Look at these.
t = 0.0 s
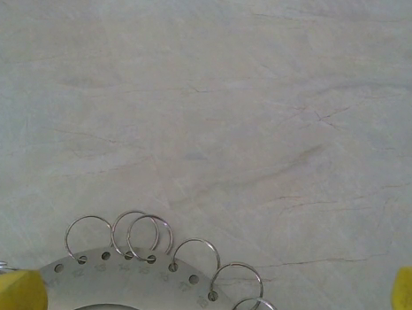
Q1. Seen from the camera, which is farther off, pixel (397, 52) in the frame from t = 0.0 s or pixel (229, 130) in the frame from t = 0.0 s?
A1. pixel (397, 52) in the frame from t = 0.0 s

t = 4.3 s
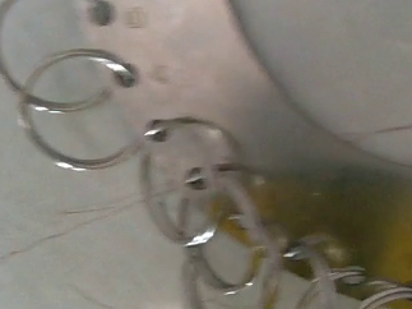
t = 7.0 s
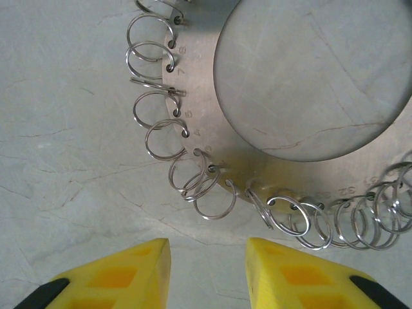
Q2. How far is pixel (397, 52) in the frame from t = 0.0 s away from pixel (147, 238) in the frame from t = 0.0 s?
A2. 224 mm

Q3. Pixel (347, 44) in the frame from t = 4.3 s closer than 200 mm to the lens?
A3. yes

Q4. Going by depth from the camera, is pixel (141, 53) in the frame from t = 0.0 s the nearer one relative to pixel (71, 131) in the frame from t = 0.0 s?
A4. no

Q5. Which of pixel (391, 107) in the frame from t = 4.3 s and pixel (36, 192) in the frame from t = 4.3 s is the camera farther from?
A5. pixel (36, 192) in the frame from t = 4.3 s

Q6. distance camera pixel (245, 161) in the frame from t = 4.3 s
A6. 95 mm

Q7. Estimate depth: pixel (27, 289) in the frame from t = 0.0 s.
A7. 87 mm

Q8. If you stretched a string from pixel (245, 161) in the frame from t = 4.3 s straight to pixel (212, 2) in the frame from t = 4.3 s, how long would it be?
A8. 29 mm

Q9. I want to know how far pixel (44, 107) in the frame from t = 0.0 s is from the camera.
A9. 249 mm

